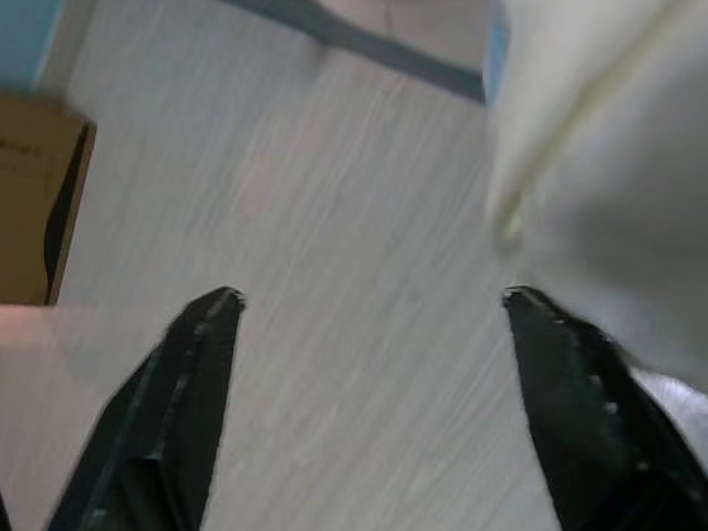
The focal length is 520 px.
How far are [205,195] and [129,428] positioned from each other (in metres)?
0.790

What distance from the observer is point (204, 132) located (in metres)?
0.836

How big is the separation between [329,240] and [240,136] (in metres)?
0.259

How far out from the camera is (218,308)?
0.096 metres

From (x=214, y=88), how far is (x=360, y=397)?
1.817 ft

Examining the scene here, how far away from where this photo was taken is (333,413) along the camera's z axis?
624 millimetres

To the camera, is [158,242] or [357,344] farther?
[158,242]

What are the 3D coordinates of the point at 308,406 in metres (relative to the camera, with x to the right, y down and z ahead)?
(-0.057, 0.175, 0.648)

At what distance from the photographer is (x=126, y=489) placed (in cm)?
6.5

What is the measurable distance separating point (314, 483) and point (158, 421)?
1.993 ft

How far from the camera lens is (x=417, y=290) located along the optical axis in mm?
578

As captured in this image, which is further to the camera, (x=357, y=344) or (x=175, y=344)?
(x=357, y=344)

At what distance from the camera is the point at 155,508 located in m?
0.070

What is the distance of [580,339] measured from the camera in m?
0.083

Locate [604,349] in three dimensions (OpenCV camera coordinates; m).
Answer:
(0.039, 0.013, 0.081)

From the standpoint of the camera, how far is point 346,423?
0.615 meters

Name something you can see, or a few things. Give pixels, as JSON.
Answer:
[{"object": "cardboard box", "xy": [8, 190]}]
